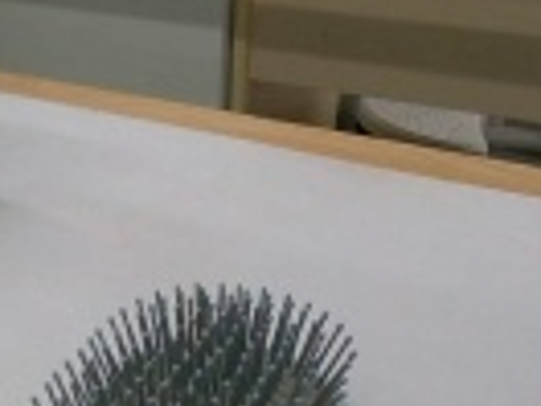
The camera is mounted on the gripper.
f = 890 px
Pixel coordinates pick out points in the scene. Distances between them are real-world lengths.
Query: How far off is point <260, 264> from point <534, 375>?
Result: 109 millimetres.
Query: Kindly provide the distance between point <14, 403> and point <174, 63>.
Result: 1432 millimetres.
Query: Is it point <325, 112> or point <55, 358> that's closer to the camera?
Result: Point <55, 358>.
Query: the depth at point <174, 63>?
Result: 1658 millimetres.
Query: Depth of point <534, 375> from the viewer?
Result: 307 millimetres.
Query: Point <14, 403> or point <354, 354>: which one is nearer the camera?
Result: Point <14, 403>.
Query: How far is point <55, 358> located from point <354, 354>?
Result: 100 millimetres.
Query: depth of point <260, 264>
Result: 364 millimetres.
